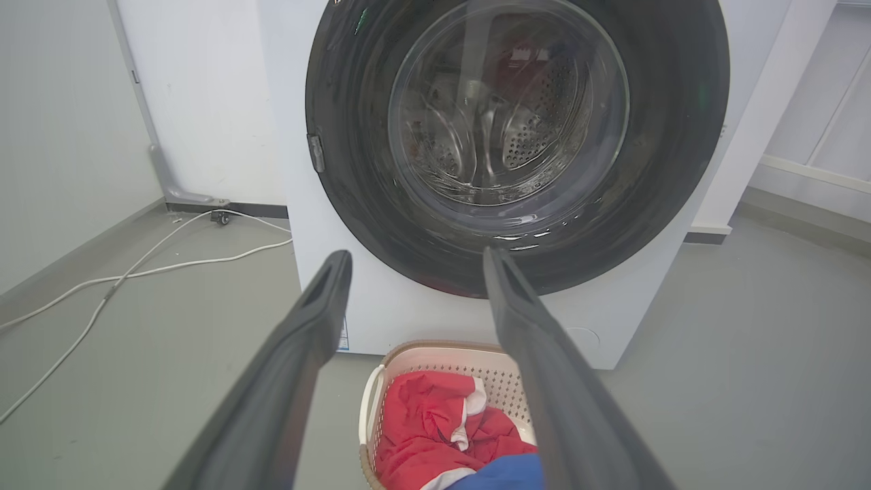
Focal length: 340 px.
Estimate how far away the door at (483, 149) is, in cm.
41.1
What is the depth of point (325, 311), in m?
0.081
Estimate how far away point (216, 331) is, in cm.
74.0
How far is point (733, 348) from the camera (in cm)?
76.1
